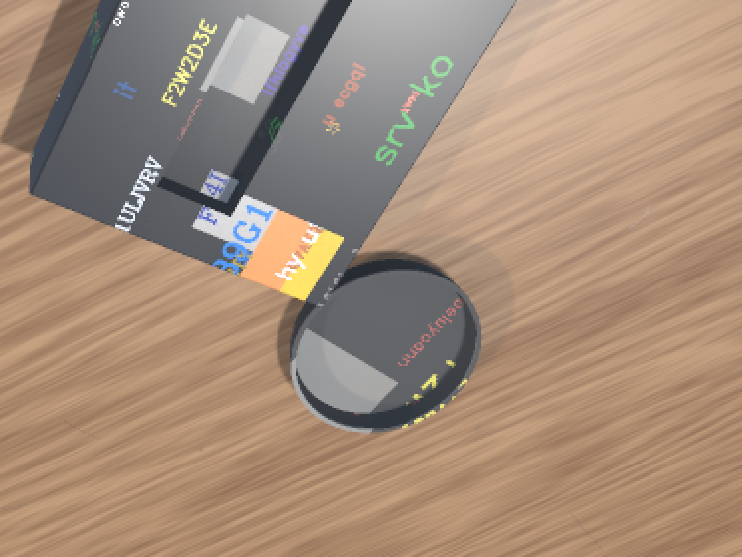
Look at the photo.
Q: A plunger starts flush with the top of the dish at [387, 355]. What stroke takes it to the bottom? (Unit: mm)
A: 6 mm.
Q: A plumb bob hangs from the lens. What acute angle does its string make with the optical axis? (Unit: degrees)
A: 34°.
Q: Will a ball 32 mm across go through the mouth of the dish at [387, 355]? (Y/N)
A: Y.
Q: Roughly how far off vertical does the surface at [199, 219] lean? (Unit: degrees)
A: 90°.
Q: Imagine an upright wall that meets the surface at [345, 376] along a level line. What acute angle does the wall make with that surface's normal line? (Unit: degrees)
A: 0°.
